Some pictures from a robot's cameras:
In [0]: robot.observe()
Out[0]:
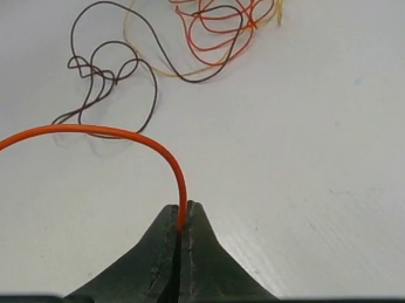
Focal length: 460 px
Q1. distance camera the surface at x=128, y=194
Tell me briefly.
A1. I'd estimate 33.5 centimetres.

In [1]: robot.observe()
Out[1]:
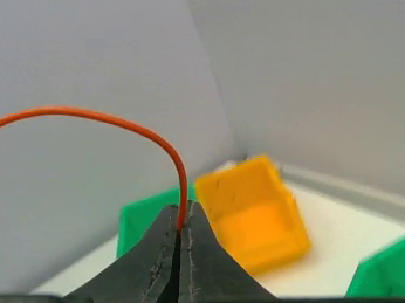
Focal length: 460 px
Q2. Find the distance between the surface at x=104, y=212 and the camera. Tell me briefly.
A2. 81.1 centimetres or so.

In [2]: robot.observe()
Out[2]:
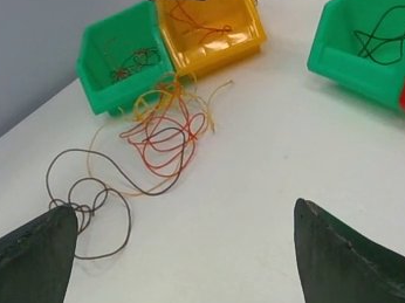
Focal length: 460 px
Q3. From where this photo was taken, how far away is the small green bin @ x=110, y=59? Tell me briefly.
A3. Depth: 72.8 centimetres.

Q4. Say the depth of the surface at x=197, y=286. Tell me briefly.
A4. That's 36.5 centimetres.

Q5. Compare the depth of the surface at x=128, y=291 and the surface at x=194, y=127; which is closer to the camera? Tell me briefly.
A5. The surface at x=128, y=291 is nearer.

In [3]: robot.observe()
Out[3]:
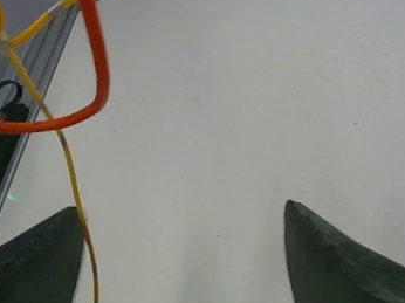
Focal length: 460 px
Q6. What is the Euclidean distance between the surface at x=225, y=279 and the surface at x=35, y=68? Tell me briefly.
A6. About 39.6 centimetres apart.

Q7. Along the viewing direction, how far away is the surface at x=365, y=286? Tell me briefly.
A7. Roughly 8.0 centimetres.

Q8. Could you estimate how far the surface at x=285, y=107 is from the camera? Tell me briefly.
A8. Somewhere near 27.3 centimetres.

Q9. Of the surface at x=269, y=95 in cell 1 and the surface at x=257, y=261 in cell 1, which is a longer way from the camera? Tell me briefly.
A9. the surface at x=269, y=95 in cell 1

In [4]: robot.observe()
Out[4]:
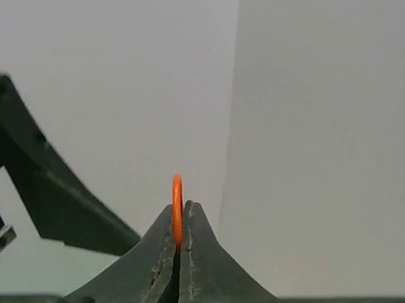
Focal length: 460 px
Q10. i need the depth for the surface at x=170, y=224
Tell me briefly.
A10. Roughly 12.0 centimetres from the viewpoint.

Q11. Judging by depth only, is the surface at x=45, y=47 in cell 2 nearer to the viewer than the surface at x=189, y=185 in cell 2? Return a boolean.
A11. False

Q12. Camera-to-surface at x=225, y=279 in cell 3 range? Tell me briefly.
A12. Maybe 22.3 centimetres.

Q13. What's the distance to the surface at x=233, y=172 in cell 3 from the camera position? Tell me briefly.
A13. Depth: 26.3 centimetres.

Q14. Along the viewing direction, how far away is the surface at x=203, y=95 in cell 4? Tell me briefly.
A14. Its depth is about 75.6 centimetres.

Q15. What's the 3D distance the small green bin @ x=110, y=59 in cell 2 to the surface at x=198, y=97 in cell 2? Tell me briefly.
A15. Straight line: 21.8 centimetres.

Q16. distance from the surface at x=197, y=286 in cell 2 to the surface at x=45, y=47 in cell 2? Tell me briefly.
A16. Somewhere around 55.6 centimetres.

